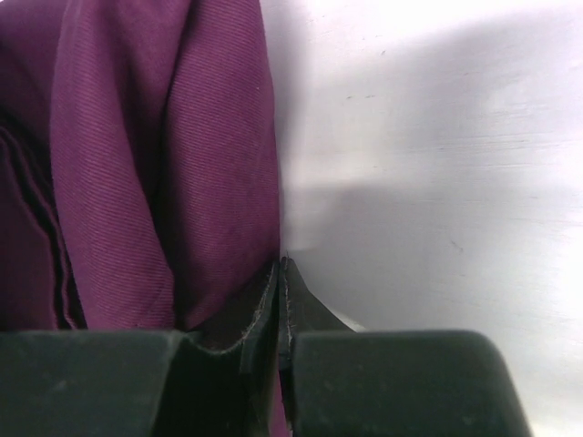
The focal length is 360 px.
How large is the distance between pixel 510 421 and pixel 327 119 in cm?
10.8

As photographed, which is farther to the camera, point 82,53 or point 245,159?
point 245,159

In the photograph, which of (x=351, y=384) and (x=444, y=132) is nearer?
(x=351, y=384)

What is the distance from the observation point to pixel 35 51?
0.130 m

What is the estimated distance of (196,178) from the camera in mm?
116

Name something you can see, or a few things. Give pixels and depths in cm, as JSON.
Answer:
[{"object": "cloth", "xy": [164, 164], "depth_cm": 12.0}]

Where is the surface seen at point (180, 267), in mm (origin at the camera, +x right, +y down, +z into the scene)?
(-38, 16, 123)

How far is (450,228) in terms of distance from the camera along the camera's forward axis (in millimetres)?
107

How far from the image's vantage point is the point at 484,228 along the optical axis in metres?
0.101

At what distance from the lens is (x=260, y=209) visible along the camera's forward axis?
0.422ft

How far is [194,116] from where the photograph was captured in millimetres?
111

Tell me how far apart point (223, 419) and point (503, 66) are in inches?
3.84

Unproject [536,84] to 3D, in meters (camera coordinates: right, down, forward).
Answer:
(0.058, -0.033, 0.084)

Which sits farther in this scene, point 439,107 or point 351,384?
point 439,107

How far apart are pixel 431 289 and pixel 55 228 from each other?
0.488 ft

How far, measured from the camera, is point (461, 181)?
10.2 cm

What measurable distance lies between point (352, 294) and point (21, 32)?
0.156 meters

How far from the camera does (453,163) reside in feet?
0.334
